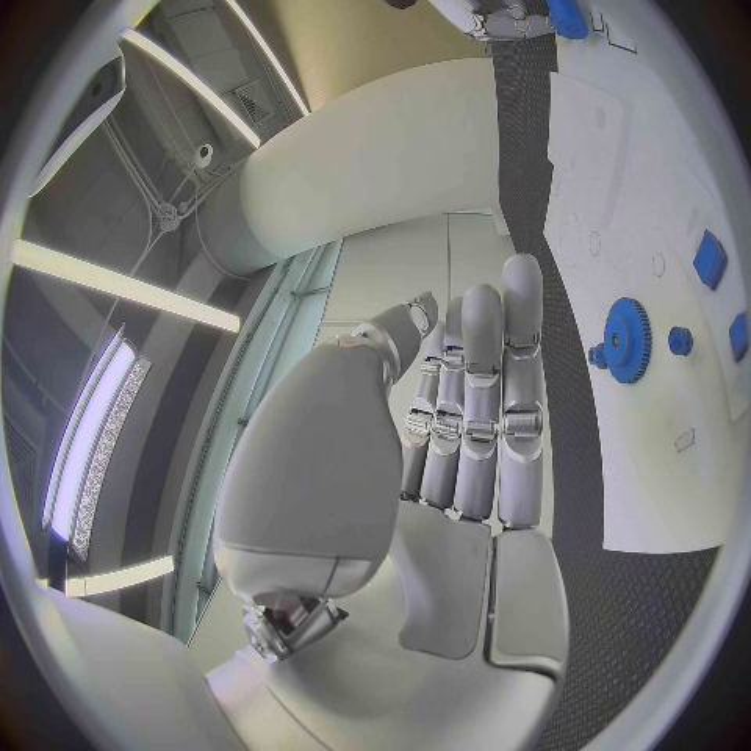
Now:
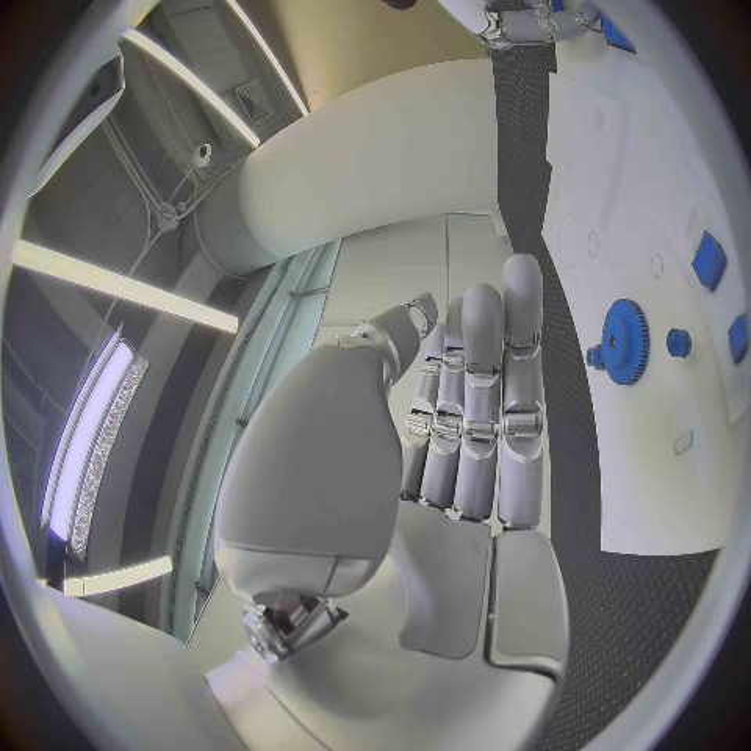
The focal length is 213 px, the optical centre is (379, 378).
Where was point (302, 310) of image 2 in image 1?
[304, 310]
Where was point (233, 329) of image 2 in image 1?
[235, 329]
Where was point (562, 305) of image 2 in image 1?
[564, 304]
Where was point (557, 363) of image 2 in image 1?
[559, 362]
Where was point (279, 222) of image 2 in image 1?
[280, 223]
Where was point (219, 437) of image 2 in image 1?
[221, 437]
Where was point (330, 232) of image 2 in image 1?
[331, 232]
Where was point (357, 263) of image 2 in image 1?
[358, 263]
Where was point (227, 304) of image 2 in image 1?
[229, 304]
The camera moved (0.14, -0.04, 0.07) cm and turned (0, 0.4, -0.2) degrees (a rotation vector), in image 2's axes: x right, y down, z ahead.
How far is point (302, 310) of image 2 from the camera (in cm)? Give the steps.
In image 1: (304, 310)
Lens distortion: too large to triangulate
Depth: about 192.9 cm
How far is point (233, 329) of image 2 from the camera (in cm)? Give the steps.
In image 1: (235, 329)
Lens distortion: too large to triangulate
Depth: about 119.6 cm
